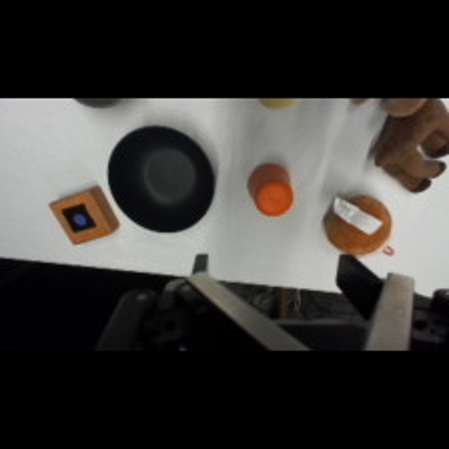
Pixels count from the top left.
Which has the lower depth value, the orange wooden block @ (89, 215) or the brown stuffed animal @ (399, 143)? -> brown stuffed animal
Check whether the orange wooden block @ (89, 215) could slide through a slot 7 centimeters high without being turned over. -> Yep
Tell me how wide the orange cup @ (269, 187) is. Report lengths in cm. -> 5.7
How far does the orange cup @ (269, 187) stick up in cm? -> 8.3
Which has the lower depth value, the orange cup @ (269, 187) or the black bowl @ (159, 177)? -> orange cup
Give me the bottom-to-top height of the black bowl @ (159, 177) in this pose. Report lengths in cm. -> 5.4
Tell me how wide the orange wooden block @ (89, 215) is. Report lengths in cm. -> 9.4
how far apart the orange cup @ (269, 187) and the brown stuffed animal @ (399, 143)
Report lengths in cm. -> 20.1
